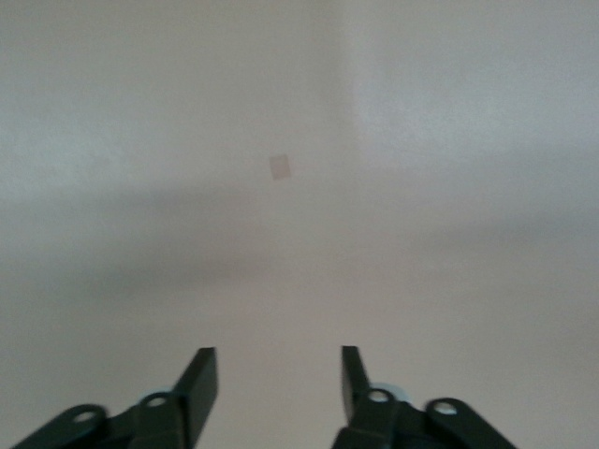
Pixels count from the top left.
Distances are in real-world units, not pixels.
The vector from the spot at (491, 260) to the spot at (210, 65) has a length of 44.8 centimetres.
As the crow flies, the spot at (503, 28) to the spot at (435, 117) is 12.9 centimetres.
The distance between the lens and the spot at (503, 28) is 43.6 centimetres.
The distance from the camera to the spot at (236, 232) is 47.8 centimetres.
